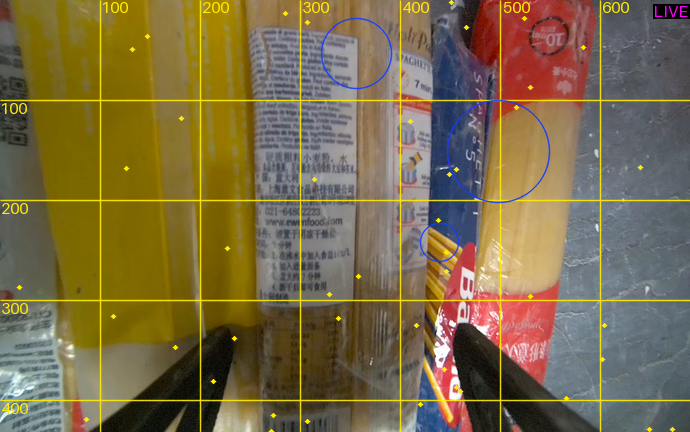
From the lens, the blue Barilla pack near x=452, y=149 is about 0.11 meters away.
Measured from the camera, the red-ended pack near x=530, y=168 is 0.15 meters away.
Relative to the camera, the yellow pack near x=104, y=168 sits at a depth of 0.08 meters.
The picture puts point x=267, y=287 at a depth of 0.08 meters.
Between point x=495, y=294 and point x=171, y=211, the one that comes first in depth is point x=171, y=211.
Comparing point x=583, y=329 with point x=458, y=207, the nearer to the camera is point x=458, y=207.
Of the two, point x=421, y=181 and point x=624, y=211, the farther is point x=624, y=211.
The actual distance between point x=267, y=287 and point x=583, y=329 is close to 0.26 meters.
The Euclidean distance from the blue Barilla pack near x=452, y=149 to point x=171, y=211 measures 0.11 meters.
